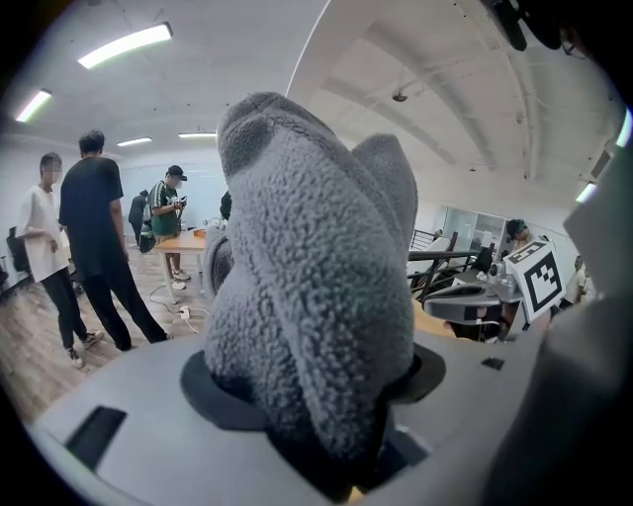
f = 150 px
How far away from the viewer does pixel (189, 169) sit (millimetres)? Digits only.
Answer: 3309
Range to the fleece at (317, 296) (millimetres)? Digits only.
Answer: 55
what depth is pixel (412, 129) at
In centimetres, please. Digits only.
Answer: 288.8
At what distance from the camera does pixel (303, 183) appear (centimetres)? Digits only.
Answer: 6.5
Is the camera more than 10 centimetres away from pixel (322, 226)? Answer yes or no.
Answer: no
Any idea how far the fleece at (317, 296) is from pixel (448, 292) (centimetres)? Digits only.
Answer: 21.1
